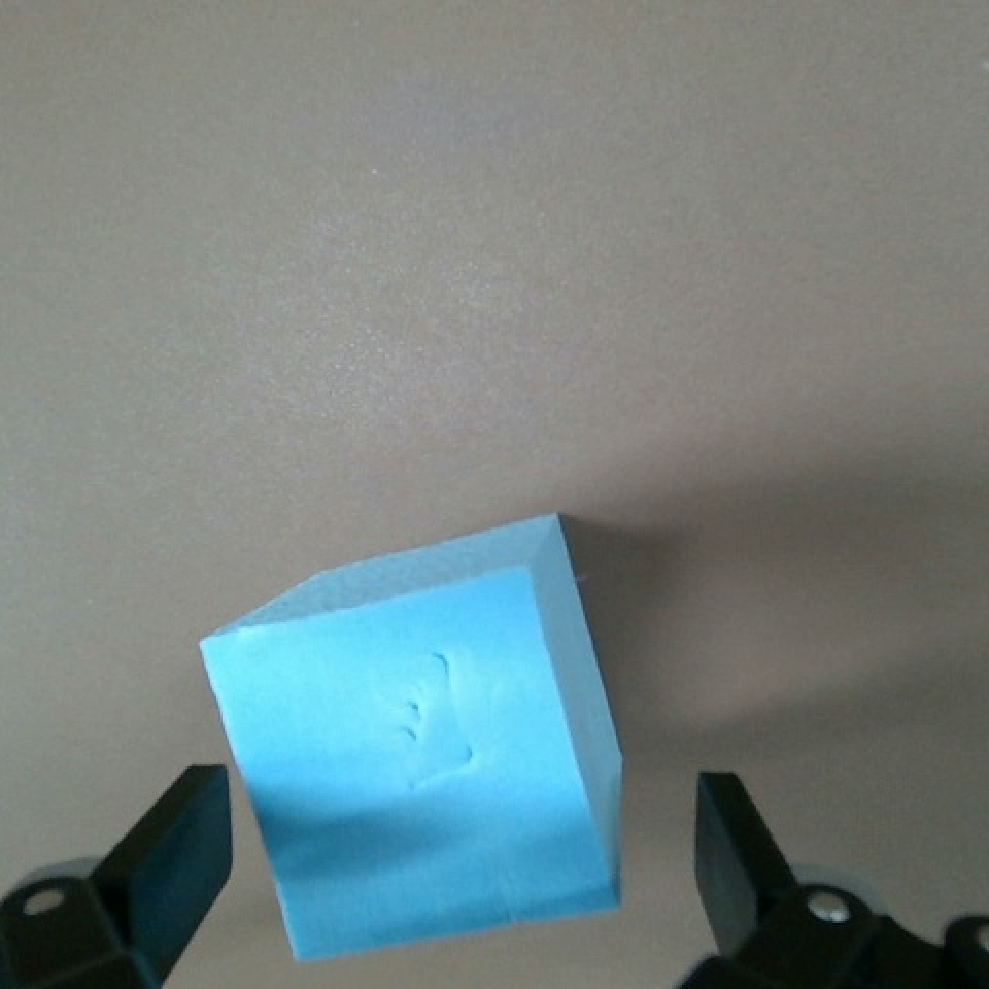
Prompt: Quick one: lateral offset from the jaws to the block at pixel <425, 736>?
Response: Left by 4 millimetres.

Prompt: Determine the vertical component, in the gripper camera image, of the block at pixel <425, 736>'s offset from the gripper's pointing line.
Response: Up by 28 millimetres.

